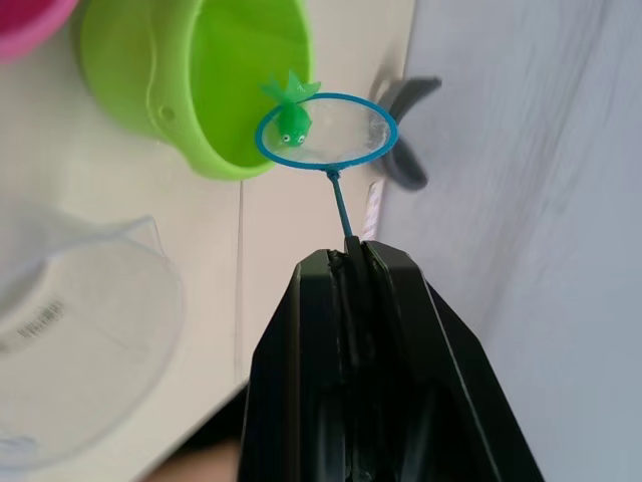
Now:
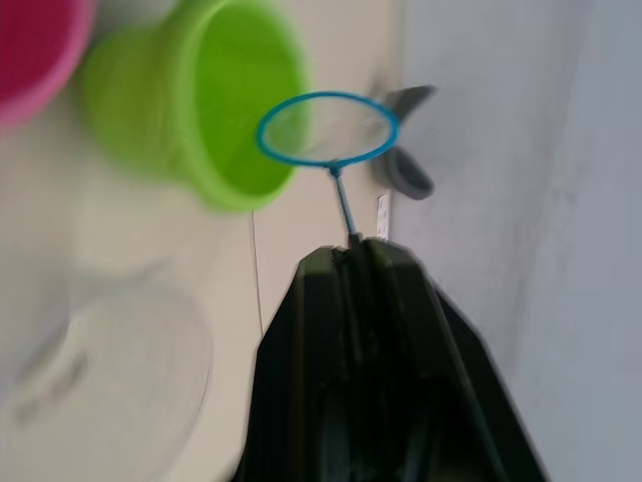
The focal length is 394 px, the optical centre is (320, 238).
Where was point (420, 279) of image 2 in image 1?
on the gripper
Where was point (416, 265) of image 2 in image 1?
on the gripper
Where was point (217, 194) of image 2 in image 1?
moved
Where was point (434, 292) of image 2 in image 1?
on the gripper
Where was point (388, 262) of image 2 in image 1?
on the gripper
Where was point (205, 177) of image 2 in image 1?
moved
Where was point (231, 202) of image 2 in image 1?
moved
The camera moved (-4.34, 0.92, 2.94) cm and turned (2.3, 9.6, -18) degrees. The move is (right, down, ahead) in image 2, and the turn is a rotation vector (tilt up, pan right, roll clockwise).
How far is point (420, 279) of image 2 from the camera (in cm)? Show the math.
Match in image 1: it moves with the camera, so can't triangulate
Depth ≈ 6.9 cm
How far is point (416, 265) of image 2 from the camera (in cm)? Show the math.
Match in image 1: it moves with the camera, so can't triangulate
Depth ≈ 7.2 cm
